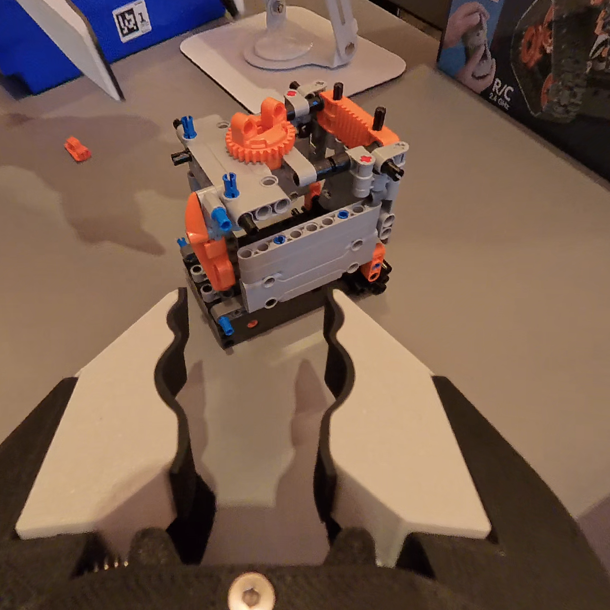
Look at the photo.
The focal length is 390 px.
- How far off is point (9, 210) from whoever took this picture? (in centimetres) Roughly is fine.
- That's 29 cm.
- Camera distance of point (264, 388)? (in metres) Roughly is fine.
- It's about 0.21 m away.
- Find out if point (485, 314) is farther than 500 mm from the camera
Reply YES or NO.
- NO.
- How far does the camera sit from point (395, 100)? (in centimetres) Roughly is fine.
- I'd say 38 cm.
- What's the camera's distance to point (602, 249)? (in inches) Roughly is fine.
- 11 in.
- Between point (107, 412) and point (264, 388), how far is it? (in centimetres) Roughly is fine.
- They're about 14 cm apart.
